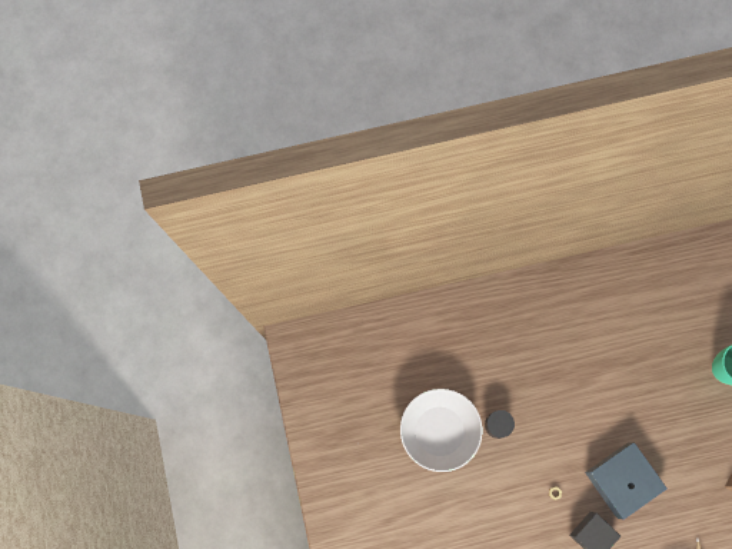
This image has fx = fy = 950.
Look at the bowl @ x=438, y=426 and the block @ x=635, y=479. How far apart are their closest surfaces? 124mm
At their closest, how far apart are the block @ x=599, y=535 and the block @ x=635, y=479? 15mm
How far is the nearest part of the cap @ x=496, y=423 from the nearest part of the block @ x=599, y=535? 122mm
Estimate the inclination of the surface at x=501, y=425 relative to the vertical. 90°
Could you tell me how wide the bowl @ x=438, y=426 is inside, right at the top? 87mm
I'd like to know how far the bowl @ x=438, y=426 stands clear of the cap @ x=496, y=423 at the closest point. 8mm
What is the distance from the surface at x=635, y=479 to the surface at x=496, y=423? 160mm
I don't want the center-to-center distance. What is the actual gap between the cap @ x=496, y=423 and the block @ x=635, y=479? 94mm
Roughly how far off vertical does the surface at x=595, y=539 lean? 90°
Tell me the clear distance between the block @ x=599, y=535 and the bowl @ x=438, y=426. 136mm
